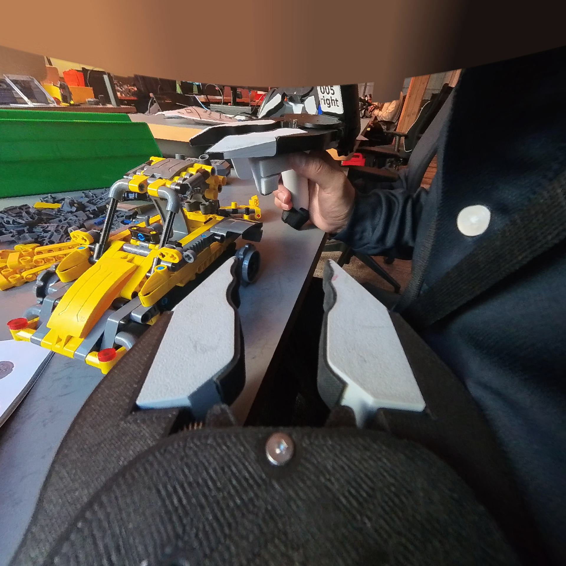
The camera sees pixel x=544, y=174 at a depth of 94 millimeters.
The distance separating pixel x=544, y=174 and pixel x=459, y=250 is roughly 41 millimeters.
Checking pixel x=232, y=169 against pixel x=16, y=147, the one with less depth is pixel x=16, y=147.
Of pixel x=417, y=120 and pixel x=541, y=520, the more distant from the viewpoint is pixel x=417, y=120.
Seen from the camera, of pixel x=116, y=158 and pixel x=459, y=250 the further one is pixel x=116, y=158.
